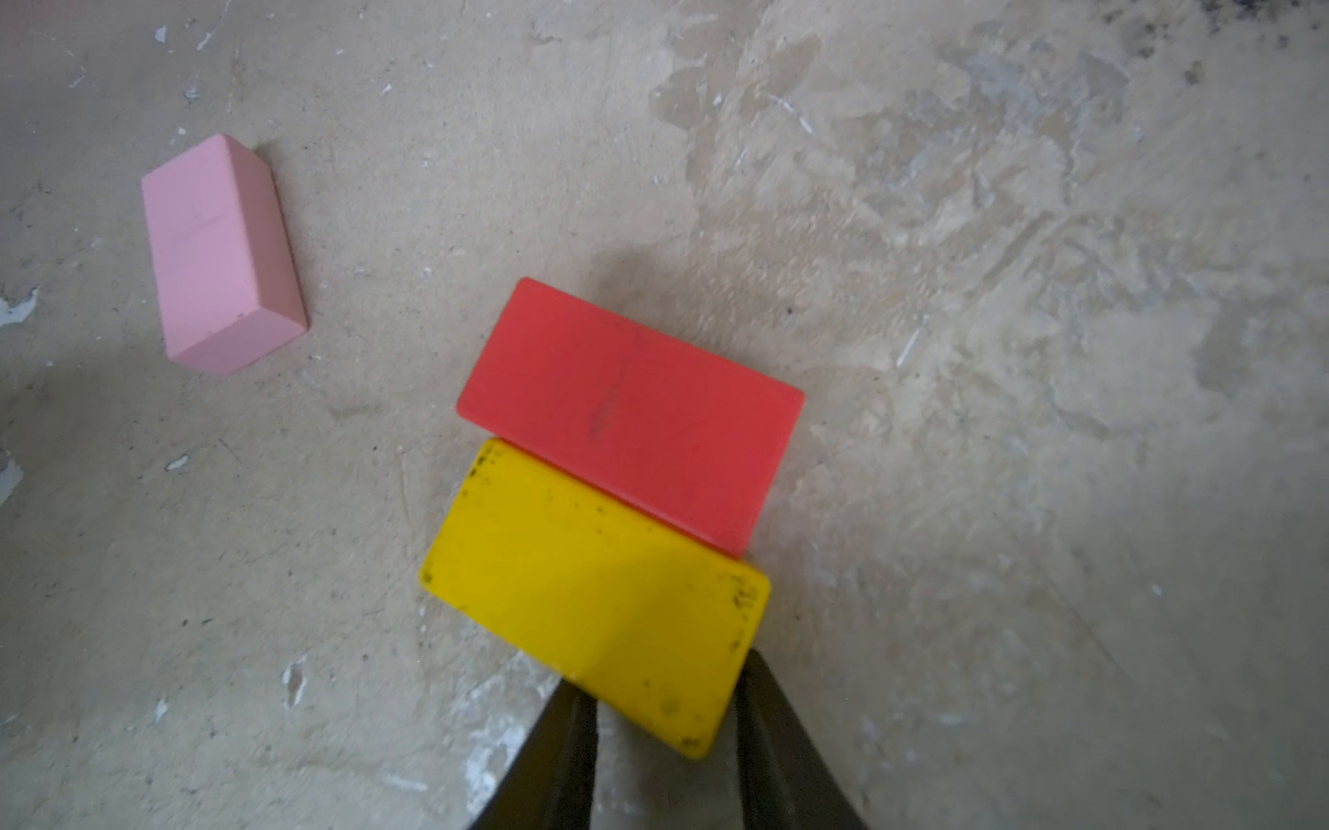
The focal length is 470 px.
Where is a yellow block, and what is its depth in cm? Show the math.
Position in the image: (634, 609)
Edges: (445, 522), (738, 672)
Apparent size = sqrt((738 - 445)^2 + (672 - 522)^2) = 329 px
Real size: about 5.7 cm
Depth = focal length * real size / apparent size = 470 * 5.7 / 329 = 8.1 cm
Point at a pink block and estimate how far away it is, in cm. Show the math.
Position in the image: (228, 289)
Edges: (191, 149), (244, 365)
Apparent size = sqrt((244 - 191)^2 + (365 - 149)^2) = 222 px
Real size: about 6.3 cm
Depth = focal length * real size / apparent size = 470 * 6.3 / 222 = 13.3 cm
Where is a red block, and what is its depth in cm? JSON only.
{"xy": [666, 425], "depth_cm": 8.3}
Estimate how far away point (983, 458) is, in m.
0.102
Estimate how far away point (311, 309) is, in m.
0.138
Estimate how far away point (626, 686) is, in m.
0.076
